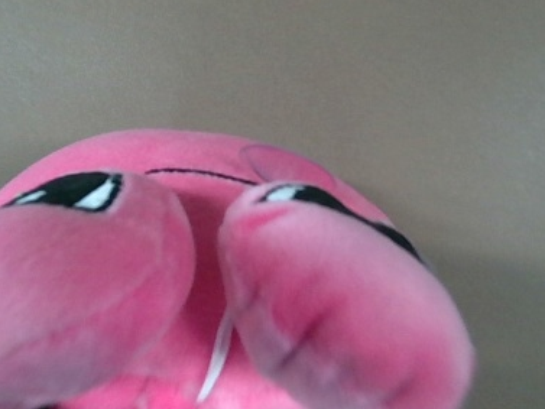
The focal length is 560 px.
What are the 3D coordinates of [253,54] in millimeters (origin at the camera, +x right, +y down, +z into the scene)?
(-9, -71, 263)

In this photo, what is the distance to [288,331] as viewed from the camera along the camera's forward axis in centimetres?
9.5

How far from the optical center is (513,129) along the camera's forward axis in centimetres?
26.8

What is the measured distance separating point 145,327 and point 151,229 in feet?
0.060

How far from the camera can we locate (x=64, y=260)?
0.299ft

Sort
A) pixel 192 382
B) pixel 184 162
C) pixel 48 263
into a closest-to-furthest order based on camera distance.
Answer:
1. pixel 48 263
2. pixel 192 382
3. pixel 184 162

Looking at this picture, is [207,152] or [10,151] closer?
[207,152]

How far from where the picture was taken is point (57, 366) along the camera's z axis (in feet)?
0.283

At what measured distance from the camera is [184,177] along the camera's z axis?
0.151m

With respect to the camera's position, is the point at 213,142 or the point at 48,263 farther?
the point at 213,142

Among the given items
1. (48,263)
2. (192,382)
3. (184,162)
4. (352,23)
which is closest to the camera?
(48,263)

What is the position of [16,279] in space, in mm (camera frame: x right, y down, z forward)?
(-41, 12, 87)

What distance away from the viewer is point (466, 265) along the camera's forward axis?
0.273 meters

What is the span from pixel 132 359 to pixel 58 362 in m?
0.015

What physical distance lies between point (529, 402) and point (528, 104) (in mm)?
145

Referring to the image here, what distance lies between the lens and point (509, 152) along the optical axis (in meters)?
0.269

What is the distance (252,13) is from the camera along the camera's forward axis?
10.31 inches

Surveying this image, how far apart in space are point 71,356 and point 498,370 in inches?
9.61

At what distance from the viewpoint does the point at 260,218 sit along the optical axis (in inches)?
4.32

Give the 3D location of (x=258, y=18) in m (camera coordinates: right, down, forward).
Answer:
(-0.007, -0.087, 0.262)

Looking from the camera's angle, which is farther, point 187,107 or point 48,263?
point 187,107

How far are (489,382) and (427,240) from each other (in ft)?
0.253

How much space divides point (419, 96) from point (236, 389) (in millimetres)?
181
